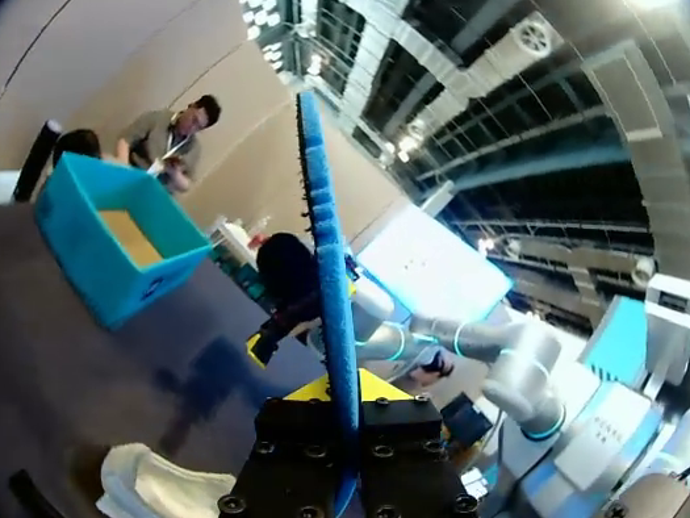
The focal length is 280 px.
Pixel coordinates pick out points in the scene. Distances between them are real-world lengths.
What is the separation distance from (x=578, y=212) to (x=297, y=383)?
608.0cm

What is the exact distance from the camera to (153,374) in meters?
0.358

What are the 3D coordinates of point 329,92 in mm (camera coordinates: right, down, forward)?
(-461, -4547, 6633)

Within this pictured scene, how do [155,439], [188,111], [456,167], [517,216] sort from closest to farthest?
1. [155,439]
2. [188,111]
3. [517,216]
4. [456,167]

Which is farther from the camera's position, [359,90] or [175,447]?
[359,90]

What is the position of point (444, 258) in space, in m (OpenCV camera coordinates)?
(0.717, -0.006, 1.912)

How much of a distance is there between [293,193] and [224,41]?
1.561m

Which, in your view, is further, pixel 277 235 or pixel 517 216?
pixel 517 216

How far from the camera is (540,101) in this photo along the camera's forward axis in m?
3.357

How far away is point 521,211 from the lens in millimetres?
5638

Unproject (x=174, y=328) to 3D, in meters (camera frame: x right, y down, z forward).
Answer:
(-0.370, 0.146, 0.506)

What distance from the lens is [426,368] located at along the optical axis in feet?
6.060

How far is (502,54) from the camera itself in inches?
112.90

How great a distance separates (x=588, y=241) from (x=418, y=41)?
5.374 metres

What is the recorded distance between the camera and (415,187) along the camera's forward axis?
7560 millimetres

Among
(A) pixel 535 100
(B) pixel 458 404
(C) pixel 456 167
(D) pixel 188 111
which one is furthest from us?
(C) pixel 456 167

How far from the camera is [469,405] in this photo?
2206mm

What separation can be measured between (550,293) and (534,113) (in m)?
4.642

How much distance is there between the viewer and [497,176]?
516.0 cm

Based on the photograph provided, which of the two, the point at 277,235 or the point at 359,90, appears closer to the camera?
the point at 277,235

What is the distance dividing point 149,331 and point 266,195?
6.915ft

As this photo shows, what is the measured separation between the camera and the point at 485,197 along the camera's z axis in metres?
6.283

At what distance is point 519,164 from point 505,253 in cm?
296.8
